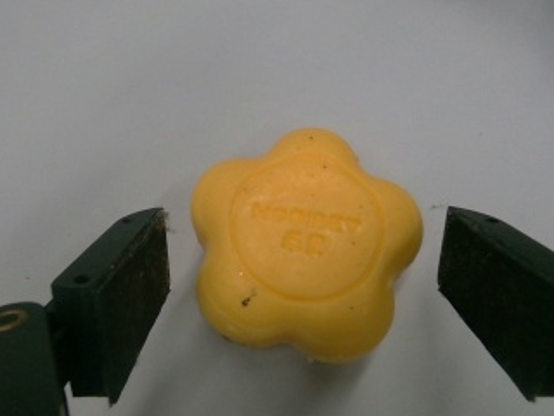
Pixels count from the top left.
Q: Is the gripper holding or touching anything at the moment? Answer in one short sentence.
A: No, the gripper's jaws are open and not touching anything.
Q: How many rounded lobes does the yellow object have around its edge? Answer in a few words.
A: Five lobes.
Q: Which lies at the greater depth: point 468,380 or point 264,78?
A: point 264,78
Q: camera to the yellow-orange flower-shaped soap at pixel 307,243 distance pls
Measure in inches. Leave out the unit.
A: 3.7
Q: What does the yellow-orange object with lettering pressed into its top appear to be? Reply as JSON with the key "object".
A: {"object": "flower-shaped bar of soap"}
